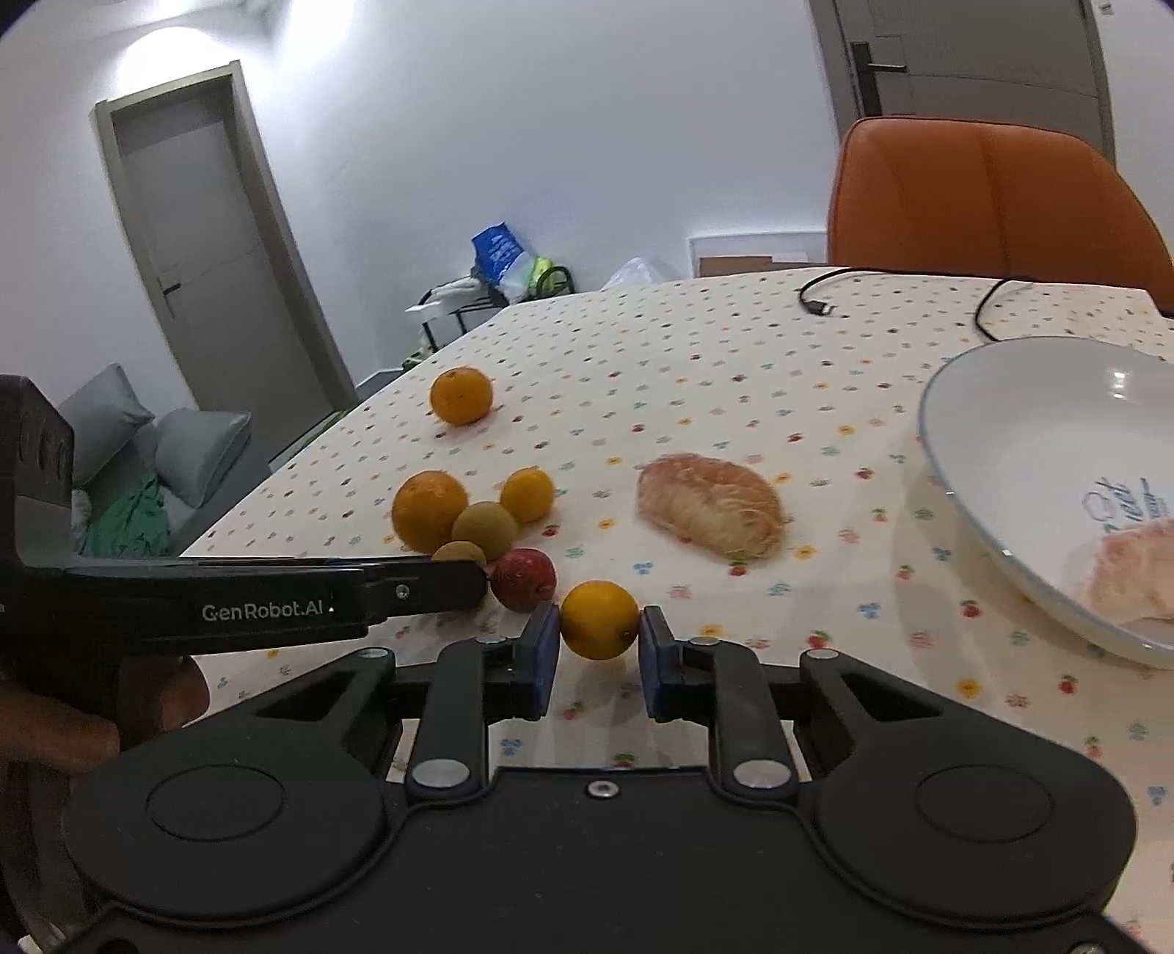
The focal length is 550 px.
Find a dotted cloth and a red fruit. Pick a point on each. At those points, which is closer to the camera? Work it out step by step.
Dotted cloth: pixel (605, 382), depth ≈ 36.2 cm
Red fruit: pixel (523, 577), depth ≈ 19.6 cm
Depths: 19.6 < 36.2
Closer to the camera: red fruit
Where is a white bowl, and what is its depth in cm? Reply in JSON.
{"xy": [1049, 439], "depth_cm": 19.2}
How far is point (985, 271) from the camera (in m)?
0.475
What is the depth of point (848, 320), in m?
0.358
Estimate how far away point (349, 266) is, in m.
2.346
